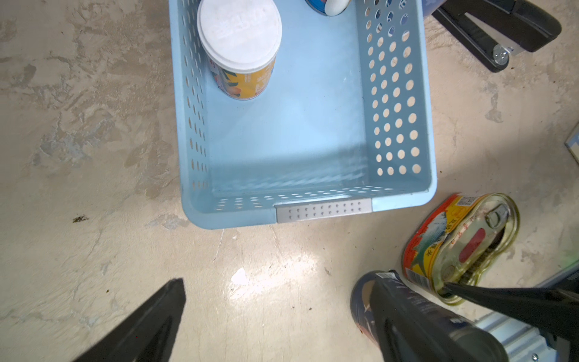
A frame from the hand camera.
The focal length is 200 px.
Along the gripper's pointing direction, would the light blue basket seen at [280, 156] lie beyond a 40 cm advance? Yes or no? no
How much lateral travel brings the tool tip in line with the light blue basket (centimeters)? left by 0.3
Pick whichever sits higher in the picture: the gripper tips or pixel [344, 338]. the gripper tips
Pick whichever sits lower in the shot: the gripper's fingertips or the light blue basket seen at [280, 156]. the gripper's fingertips
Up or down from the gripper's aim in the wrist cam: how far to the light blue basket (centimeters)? up by 0.2
